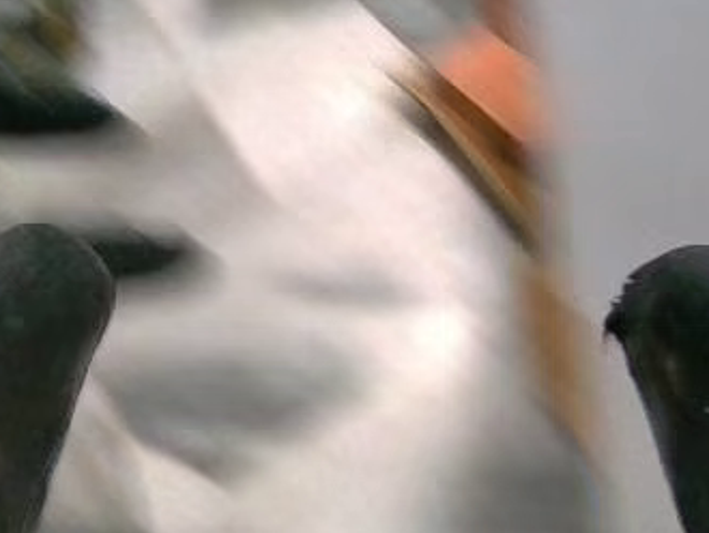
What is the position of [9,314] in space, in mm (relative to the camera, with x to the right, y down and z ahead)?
(-32, 4, 79)

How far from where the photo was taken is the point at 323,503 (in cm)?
88.8

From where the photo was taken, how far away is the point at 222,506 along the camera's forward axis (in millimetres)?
913

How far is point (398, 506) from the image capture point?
34.27 inches

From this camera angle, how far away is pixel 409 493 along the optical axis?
0.873 m

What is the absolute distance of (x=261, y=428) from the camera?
948mm

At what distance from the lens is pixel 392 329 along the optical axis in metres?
0.969

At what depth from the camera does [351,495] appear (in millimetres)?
885

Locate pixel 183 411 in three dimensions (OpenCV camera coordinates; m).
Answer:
(-0.195, 0.165, 0.986)

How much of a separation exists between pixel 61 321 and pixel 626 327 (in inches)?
2.44

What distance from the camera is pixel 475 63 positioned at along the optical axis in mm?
894

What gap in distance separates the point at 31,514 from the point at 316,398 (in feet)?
2.865

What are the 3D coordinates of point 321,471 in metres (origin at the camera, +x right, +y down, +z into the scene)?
(-0.035, 0.212, 0.906)

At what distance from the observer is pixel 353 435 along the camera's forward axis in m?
0.917
